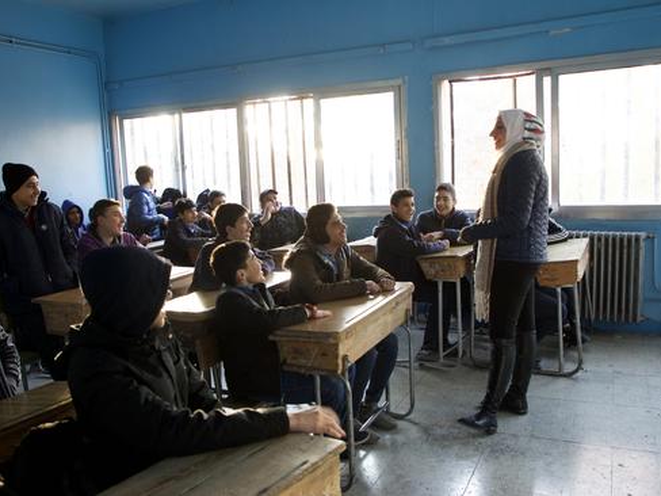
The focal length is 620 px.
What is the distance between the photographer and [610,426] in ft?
10.2

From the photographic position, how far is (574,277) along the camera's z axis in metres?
3.65

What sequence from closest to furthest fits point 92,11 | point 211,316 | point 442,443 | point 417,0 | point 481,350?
point 211,316 → point 442,443 → point 481,350 → point 417,0 → point 92,11

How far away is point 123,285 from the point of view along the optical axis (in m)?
1.32

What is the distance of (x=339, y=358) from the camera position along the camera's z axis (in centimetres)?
227

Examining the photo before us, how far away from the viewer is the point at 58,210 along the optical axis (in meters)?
3.43

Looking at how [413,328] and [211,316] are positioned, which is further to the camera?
[413,328]

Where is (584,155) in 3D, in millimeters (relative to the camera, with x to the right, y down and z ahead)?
(2034, -744, 5044)

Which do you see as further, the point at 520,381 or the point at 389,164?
the point at 389,164

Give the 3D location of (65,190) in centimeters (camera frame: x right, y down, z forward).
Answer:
(-288, -63, 664)

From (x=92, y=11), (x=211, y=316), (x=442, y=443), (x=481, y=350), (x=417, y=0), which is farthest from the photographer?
(x=92, y=11)

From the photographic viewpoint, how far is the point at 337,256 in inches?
120

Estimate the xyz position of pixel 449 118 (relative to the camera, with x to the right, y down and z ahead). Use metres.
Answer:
(1.05, -1.15, 5.56)

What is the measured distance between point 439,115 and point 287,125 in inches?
64.0

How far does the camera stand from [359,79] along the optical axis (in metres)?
5.79

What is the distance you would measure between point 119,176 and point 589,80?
5113mm

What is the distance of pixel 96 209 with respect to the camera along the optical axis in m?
3.47

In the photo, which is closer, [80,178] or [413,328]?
[413,328]

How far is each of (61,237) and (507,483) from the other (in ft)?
8.53

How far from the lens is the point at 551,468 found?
268 cm

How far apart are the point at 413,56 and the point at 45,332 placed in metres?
3.87

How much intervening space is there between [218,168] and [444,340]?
11.3ft

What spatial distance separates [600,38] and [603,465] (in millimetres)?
3411
